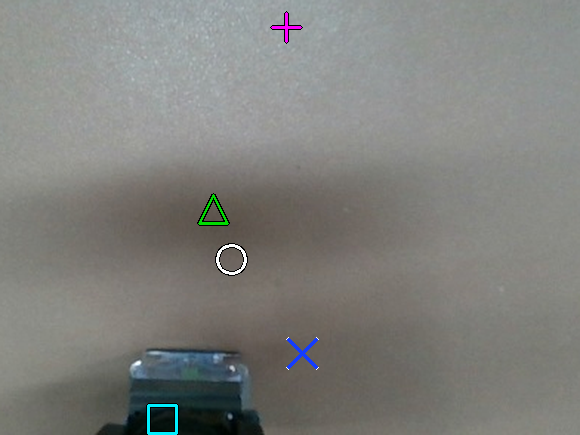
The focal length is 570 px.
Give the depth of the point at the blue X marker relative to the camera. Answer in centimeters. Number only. 19.3
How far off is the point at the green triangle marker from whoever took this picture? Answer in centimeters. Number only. 18.3
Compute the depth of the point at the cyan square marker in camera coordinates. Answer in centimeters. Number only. 15.0
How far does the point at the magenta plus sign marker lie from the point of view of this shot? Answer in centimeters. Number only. 17.6
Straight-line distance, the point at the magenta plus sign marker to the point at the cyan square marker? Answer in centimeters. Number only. 12.0
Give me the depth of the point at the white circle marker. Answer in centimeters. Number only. 18.6
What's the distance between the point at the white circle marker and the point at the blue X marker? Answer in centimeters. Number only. 4.1
